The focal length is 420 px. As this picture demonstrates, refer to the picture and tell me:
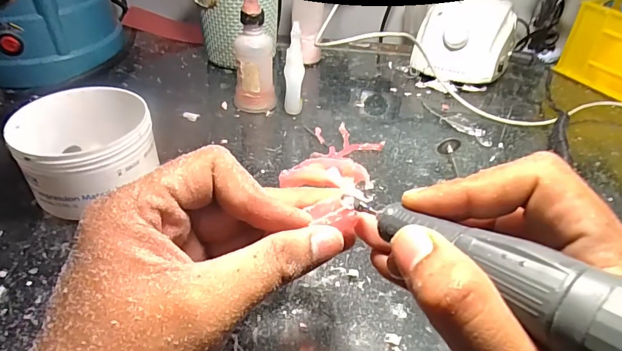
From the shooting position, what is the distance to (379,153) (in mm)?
388

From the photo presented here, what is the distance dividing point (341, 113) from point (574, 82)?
30.7 centimetres

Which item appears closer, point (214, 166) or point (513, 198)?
point (513, 198)

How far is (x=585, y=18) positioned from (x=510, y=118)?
0.17 meters

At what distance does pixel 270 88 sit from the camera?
0.43 m

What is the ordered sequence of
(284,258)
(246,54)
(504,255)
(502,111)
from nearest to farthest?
(504,255), (284,258), (246,54), (502,111)

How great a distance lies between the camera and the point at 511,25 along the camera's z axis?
491 mm

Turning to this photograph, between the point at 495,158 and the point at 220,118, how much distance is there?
10.43 inches

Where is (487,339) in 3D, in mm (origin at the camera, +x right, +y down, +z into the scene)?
(48, 44, 113)

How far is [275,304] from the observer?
257 millimetres

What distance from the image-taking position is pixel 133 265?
14.5 centimetres

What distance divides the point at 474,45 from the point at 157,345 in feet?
1.50

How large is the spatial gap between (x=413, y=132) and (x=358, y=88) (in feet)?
0.32

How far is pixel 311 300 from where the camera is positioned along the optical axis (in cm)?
26.0

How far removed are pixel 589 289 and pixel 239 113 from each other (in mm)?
366

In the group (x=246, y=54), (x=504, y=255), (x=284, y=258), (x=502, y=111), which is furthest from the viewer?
(x=502, y=111)

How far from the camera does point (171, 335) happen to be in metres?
0.14

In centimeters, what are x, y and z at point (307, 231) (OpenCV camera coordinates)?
(-0.2, 2.3, 17.7)

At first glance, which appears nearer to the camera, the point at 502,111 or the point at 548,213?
the point at 548,213

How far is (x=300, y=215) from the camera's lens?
17.7 cm

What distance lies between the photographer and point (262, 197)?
0.17 metres

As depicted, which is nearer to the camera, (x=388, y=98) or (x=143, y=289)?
(x=143, y=289)

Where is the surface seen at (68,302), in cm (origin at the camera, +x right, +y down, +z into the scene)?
(-8.1, 4.2, 14.1)
